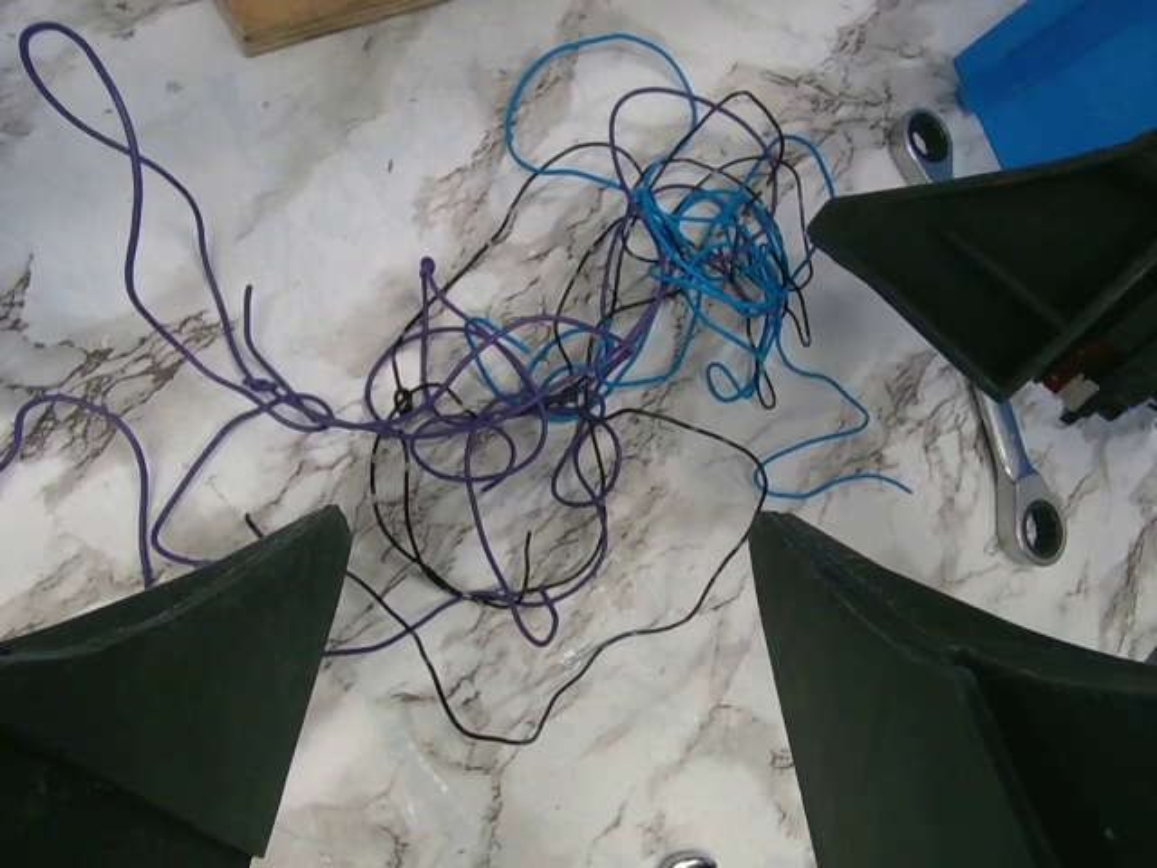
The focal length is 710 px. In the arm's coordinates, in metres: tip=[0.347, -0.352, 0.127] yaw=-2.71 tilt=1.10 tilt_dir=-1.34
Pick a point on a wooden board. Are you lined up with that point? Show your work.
Wooden board: at (259, 35)
Going straight down, the gripper lands at: (452, 548)
Offset right in the image ≈ -0.075 m
Offset up in the image ≈ 0.168 m
Image right, in the arm's axes = (cos(yaw), sin(yaw)) = (cos(-2.71), sin(-2.71)) = (-0.908, -0.418)
Image up, in the arm's axes = (-sin(yaw), cos(yaw)) = (0.418, -0.908)
Move = offset right * image right + offset up * image up = -0.075 * (-0.908, -0.418) + 0.168 * (0.418, -0.908) = (0.138, -0.121) m
Target = tip + move = (0.347, -0.352) + (0.138, -0.121) = (0.485, -0.473) m
Length of the move = sqrt(0.138^2 + (-0.121)^2) = 0.184 m
Lined up (within 0.02 m)? 0.184 >= 0.02, so no
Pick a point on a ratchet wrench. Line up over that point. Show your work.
Ratchet wrench: at (1031, 519)
Going straight down, the gripper lands at: (452, 548)
Offset right in the image ≈ 0.283 m
Offset up in the image ≈ 0.017 m
Image right, in the arm's axes = (cos(yaw), sin(yaw)) = (cos(-2.71), sin(-2.71)) = (-0.908, -0.418)
Image up, in the arm's axes = (-sin(yaw), cos(yaw)) = (0.418, -0.908)
Move = offset right * image right + offset up * image up = 0.283 * (-0.908, -0.418) + 0.017 * (0.418, -0.908) = (-0.250, -0.134) m
Target = tip + move = (0.347, -0.352) + (-0.250, -0.134) = (0.097, -0.486) m
Length of the move = sqrt((-0.250)^2 + (-0.134)^2) = 0.284 m
Lined up to begin with (within 0.02 m)? 0.284 >= 0.02, so no
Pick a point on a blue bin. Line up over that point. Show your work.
Blue bin: at (1058, 82)
Going straight down, the gripper lands at: (452, 548)
Offset right in the image ≈ 0.273 m
Offset up in the image ≈ 0.223 m
Image right, in the arm's axes = (cos(yaw), sin(yaw)) = (cos(-2.71), sin(-2.71)) = (-0.908, -0.418)
Image up, in the arm's axes = (-sin(yaw), cos(yaw)) = (0.418, -0.908)
Move = offset right * image right + offset up * image up = 0.273 * (-0.908, -0.418) + 0.223 * (0.418, -0.908) = (-0.155, -0.317) m
Target = tip + move = (0.347, -0.352) + (-0.155, -0.317) = (0.192, -0.669) m
Length of the move = sqrt((-0.155)^2 + (-0.317)^2) = 0.353 m
Lined up to begin with (within 0.02 m)? 0.353 >= 0.02, so no
